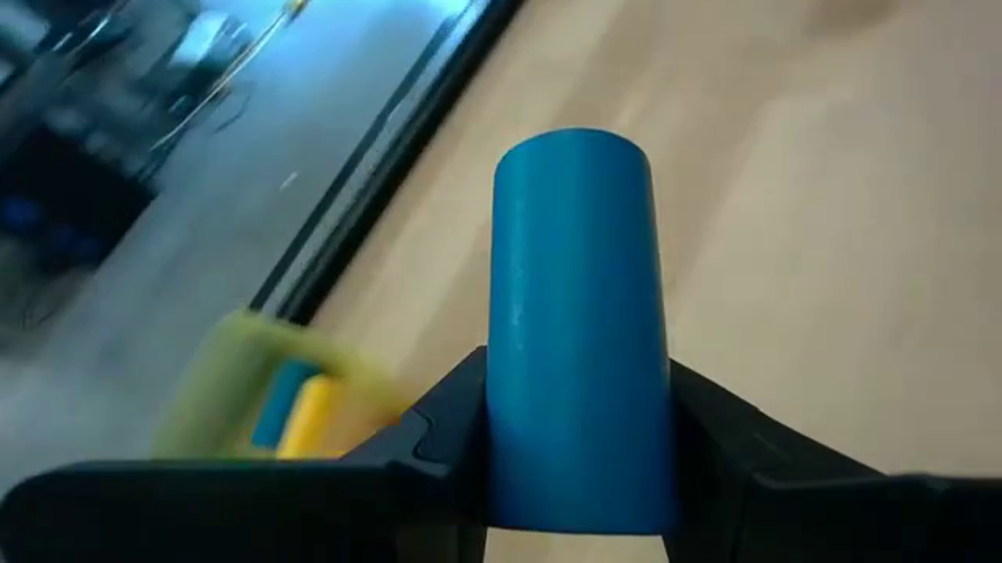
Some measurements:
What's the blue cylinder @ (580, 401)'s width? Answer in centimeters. It's about 2.9 centimeters across.
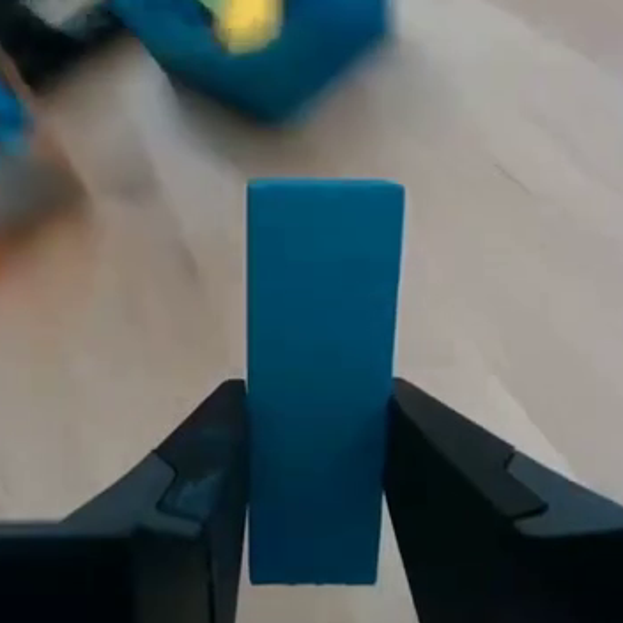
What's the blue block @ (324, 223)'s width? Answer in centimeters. It's about 2.3 centimeters across.
